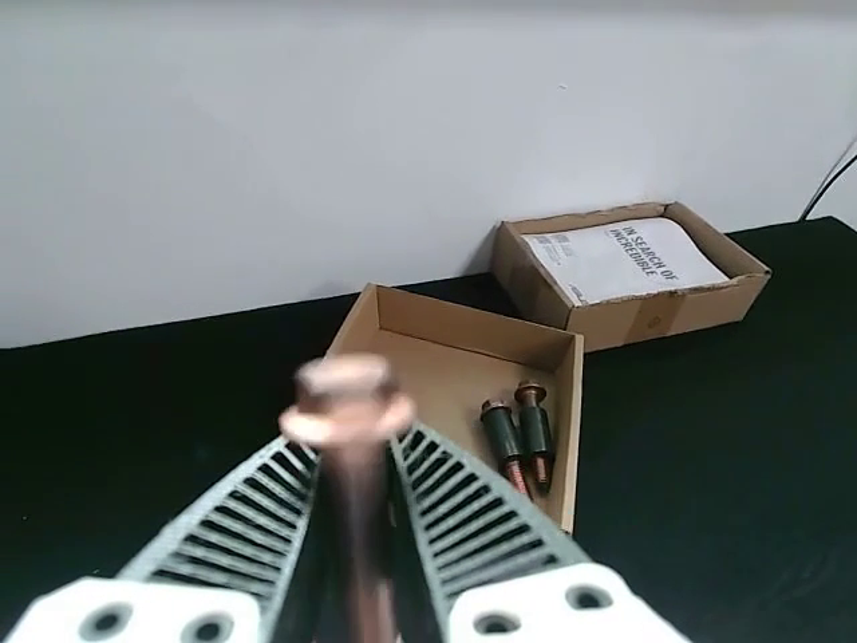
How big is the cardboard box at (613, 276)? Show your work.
Real span ≈ 20.8 cm
Edge pixels: (509, 291), (753, 258)
Span in pixels = √((753 − 509)² + (291 − 258)²) = 246 px
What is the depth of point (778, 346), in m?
0.50
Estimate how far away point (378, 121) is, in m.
0.40
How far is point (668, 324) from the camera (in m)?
0.48
